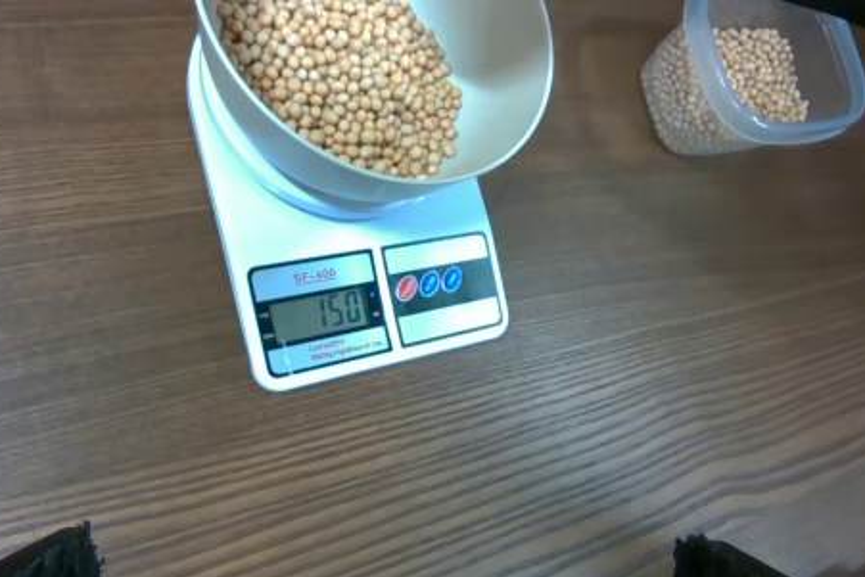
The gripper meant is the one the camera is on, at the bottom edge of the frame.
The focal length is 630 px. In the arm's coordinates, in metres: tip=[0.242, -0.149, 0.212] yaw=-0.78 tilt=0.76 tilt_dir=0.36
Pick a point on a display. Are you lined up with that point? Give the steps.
Display: at (321, 315)
Spot straight below the gripper: (228, 508)
Offset right in the picture ≈ 0.037 m
Offset up in the picture ≈ 0.095 m
Picture right, in the arm's axes = (cos(yaw), sin(yaw)) = (cos(-0.78), sin(-0.78)) = (0.711, -0.703)
Picture up, in the arm's axes = (-sin(yaw), cos(yaw)) = (0.703, 0.711)
Move = offset right × picture right + offset up × picture up = 0.037 × (0.711, -0.703) + 0.095 × (0.703, 0.711) = (0.093, 0.042) m
New position = tip + move = (0.242, -0.149) + (0.093, 0.042) = (0.335, -0.107) m
Distance to move = √(0.093² + 0.042²) = 0.102 m
Lined up (within 0.02 m)? 0.102 ≥ 0.02, so no
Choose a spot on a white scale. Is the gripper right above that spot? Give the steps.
White scale: at (369, 284)
Spot straight below the gripper: (228, 508)
Offset right in the picture ≈ 0.061 m
Offset up in the picture ≈ 0.114 m
Picture right, in the arm's axes = (cos(yaw), sin(yaw)) = (cos(-0.78), sin(-0.78)) = (0.711, -0.703)
Picture up, in the arm's axes = (-sin(yaw), cos(yaw)) = (0.703, 0.711)
Move = offset right × picture right + offset up × picture up = 0.061 × (0.711, -0.703) + 0.114 × (0.703, 0.711) = (0.124, 0.038) m
New position = tip + move = (0.242, -0.149) + (0.124, 0.038) = (0.366, -0.111) m
Distance to move = √(0.124² + 0.038²) = 0.130 m
Lined up (within 0.02 m)? 0.130 ≥ 0.02, so no
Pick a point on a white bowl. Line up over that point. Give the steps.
White bowl: at (491, 31)
Spot straight below the gripper: (228, 508)
Offset right in the picture ≈ 0.106 m
Offset up in the picture ≈ 0.241 m
Picture right, in the arm's axes = (cos(yaw), sin(yaw)) = (cos(-0.78), sin(-0.78)) = (0.711, -0.703)
Picture up, in the arm's axes = (-sin(yaw), cos(yaw)) = (0.703, 0.711)
Move = offset right × picture right + offset up × picture up = 0.106 × (0.711, -0.703) + 0.241 × (0.703, 0.711) = (0.245, 0.097) m
New position = tip + move = (0.242, -0.149) + (0.245, 0.097) = (0.487, -0.052) m
Distance to move = √(0.245² + 0.097²) = 0.264 m
Already lined up (within 0.02 m)? 0.264 ≥ 0.02, so no
